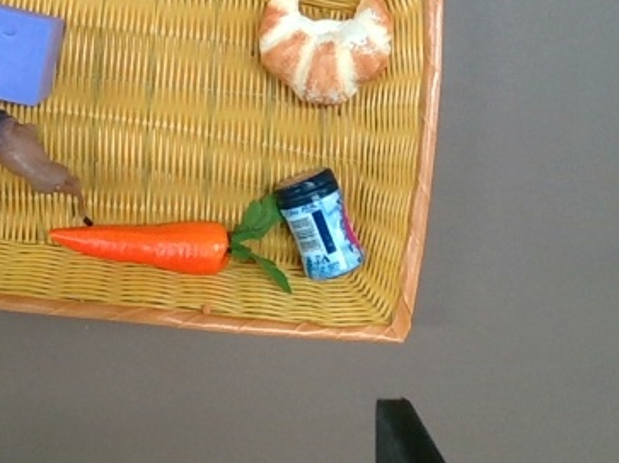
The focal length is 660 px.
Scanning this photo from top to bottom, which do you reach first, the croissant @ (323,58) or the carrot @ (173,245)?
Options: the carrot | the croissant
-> the croissant
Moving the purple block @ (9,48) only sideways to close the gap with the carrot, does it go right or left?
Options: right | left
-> right
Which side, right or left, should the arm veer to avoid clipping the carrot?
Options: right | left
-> right
